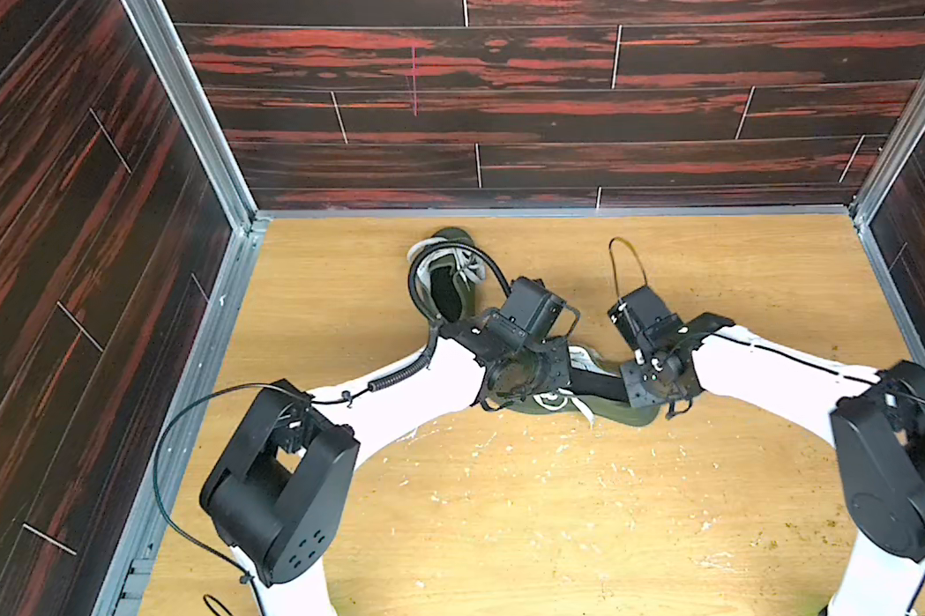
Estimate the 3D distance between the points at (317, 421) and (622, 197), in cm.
85.9
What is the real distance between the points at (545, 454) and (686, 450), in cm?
20.3
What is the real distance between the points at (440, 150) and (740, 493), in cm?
73.0
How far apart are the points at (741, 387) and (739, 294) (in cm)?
50.8
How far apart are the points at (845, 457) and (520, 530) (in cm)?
48.8
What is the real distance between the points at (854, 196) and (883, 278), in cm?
16.7
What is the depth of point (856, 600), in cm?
61.2
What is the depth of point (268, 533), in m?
0.470
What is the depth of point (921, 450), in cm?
51.7
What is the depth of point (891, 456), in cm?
48.4
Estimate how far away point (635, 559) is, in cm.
84.3
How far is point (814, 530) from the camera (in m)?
0.859
